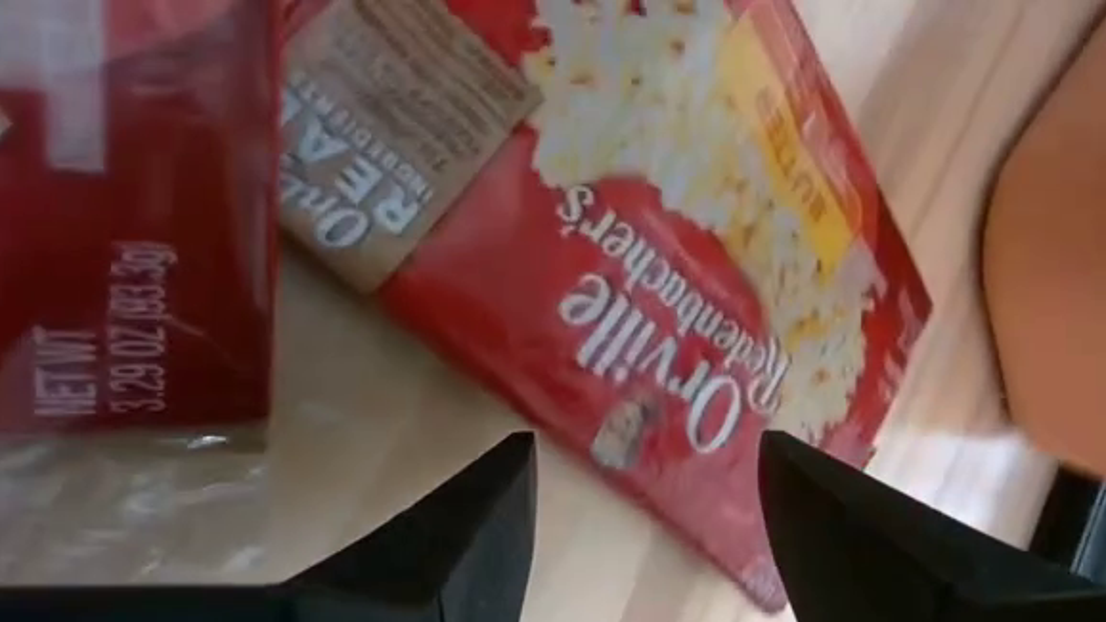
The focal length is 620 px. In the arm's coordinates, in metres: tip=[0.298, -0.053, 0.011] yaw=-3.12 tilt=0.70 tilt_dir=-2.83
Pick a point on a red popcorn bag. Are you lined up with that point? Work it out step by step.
Red popcorn bag: at (576, 175)
Going straight down, the gripper lands at: (612, 436)
Error right in the image ≈ -0.010 m
Error up in the image ≈ 0.047 m
Image right, in the arm's axes = (cos(yaw), sin(yaw)) = (cos(-3.12), sin(-3.12)) = (-1.000, -0.022)
Image up, in the arm's axes = (-sin(yaw), cos(yaw)) = (0.022, -1.000)
Move = error right × image right + error up × image up = -0.010 × (-1.000, -0.022) + 0.047 × (0.022, -1.000) = (0.011, -0.047) m
Target = tip + move = (0.298, -0.053) + (0.011, -0.047) = (0.309, -0.100) m
Distance to move = √(0.011² + (-0.047)²) = 0.048 m
Lined up (within 0.02 m)? 0.048 ≥ 0.02, so no
